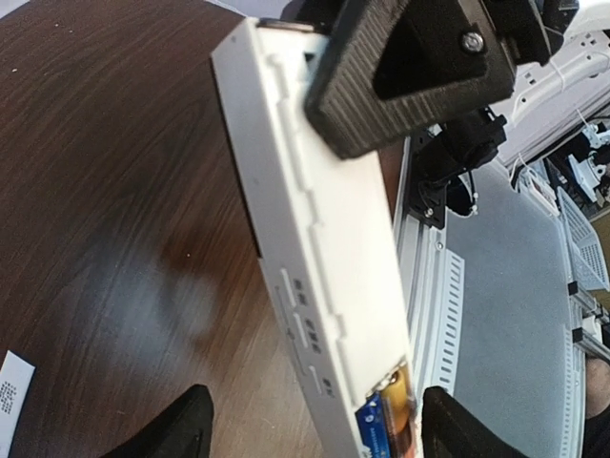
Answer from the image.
From the camera's point of view, which is nearer: the spot at pixel (59,82) or the spot at pixel (579,346)?
Answer:
spot at pixel (59,82)
Is the distance from the camera to the spot at pixel (320,349) greater than the distance to the spot at pixel (559,197)?
Answer:
no
Who's closer to the camera, the spot at pixel (403,361) or the spot at pixel (210,319)?
Answer:
spot at pixel (403,361)
Camera-to-spot at pixel (152,206) range, in m? No need to be exact.
Answer:
0.27
